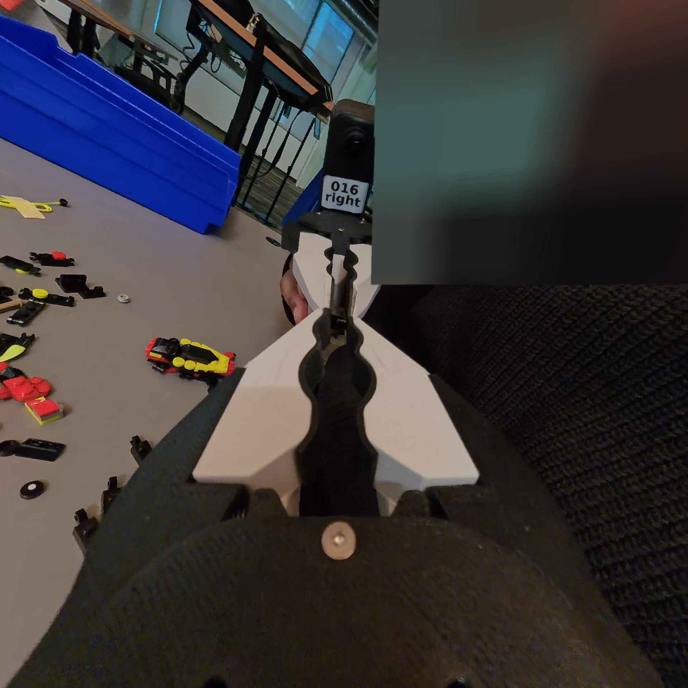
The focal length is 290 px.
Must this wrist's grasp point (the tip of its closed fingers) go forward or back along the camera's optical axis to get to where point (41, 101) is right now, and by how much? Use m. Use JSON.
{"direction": "forward", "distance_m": 0.169}

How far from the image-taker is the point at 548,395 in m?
0.169

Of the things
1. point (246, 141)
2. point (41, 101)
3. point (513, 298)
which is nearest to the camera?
point (513, 298)

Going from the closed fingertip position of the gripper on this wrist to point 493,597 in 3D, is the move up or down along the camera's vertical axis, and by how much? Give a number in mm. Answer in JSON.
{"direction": "down", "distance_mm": 53}

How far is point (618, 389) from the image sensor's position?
0.143 metres

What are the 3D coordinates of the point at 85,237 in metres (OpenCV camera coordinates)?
(-0.263, -0.108, 0.294)

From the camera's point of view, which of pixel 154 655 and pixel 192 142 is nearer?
pixel 154 655

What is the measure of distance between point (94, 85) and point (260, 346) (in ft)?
1.715

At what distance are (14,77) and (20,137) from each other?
2.43 inches

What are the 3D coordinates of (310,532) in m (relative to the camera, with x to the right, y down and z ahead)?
(-0.006, 0.033, 0.051)

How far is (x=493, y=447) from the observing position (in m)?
0.071

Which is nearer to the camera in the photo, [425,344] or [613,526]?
[613,526]

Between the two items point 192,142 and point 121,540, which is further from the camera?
point 192,142

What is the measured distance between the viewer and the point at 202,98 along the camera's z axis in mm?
4492

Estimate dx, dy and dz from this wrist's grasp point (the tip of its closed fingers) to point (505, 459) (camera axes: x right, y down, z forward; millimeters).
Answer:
(38, 42, -85)

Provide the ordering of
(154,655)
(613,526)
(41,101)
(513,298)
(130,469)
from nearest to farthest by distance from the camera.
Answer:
(154,655)
(613,526)
(130,469)
(513,298)
(41,101)

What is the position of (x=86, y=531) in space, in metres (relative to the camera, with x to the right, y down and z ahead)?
(-0.120, 0.087, 0.134)

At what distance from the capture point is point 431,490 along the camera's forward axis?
63 mm

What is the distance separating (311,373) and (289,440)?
1.25 inches

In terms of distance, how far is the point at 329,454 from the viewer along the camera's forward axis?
225 mm

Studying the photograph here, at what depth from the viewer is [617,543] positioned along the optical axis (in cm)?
12.2

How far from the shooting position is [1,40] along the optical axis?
0.288 m

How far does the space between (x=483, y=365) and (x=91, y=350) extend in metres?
0.287

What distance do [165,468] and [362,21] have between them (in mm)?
6294

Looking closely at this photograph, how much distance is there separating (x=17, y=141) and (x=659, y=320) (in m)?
0.617

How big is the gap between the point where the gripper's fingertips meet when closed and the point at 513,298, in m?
0.133

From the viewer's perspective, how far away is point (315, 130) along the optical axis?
273.6 centimetres
